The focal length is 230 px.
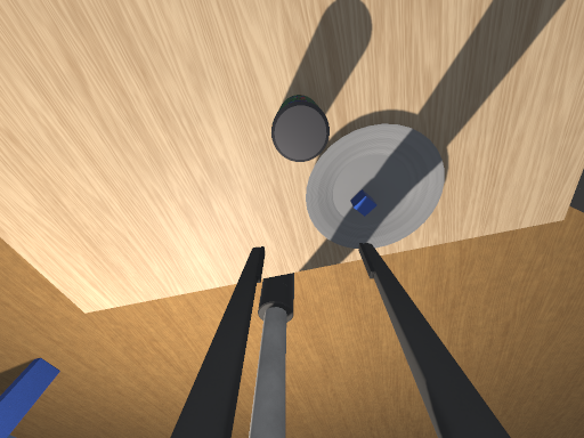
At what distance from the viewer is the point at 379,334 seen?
1.80 m

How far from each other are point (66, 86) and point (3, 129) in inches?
5.77

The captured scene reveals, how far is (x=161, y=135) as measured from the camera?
379mm

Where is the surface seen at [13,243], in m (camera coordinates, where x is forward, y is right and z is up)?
(0.497, -0.595, -0.052)

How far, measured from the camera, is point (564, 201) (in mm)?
432

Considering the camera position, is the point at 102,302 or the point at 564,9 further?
the point at 102,302

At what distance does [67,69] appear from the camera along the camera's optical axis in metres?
0.33

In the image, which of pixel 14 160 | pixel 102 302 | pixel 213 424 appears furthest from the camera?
pixel 102 302

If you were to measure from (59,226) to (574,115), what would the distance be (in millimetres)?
929

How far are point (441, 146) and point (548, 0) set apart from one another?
0.635 feet

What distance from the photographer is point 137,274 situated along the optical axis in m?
0.54

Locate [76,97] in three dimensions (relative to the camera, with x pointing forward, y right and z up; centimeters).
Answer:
(35.2, -32.5, 18.4)

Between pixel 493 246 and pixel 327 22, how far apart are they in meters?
1.60

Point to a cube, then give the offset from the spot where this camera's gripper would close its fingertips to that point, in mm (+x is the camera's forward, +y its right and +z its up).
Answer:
(363, 202), offset (229, 108, 50)

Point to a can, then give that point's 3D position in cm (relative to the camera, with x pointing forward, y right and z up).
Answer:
(300, 129), at (25.7, 0.9, 9.9)

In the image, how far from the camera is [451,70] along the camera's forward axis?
0.33 m

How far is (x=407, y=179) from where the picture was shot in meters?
0.41

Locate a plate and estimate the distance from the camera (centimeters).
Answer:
[382,175], 40.6 centimeters

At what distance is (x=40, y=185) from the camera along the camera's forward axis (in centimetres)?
42.7

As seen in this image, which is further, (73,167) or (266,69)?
(73,167)
